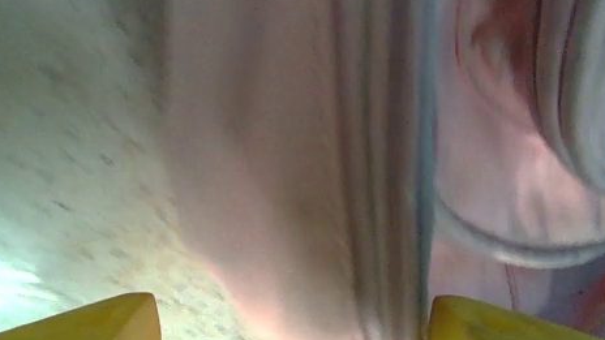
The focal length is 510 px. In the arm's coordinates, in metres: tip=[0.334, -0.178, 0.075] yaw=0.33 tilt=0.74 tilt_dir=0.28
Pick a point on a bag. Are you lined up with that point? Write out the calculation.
Bag: pixel (420, 207)
Where the gripper would land, going straight down: (134, 180)
Offset right in the picture ≈ 0.020 m
Offset up in the picture ≈ 0.023 m (measured parallel to the ground, though from here the point appears below the landing spot)
Picture right, in the arm's axes = (cos(yaw), sin(yaw)) = (cos(0.33), sin(0.33)) = (0.946, 0.324)
Picture up, in the arm's axes = (-sin(yaw), cos(yaw)) = (-0.324, 0.946)
Move = offset right · picture right + offset up · picture up = 0.020 · (0.946, 0.324) + 0.023 · (-0.324, 0.946) = (0.011, 0.028) m
New position = tip + move = (0.334, -0.178) + (0.011, 0.028) = (0.345, -0.150) m
Length of the move = √(0.011² + 0.028²) = 0.030 m
Lined up (within 0.02 m)? 0.030 ≥ 0.02, so no
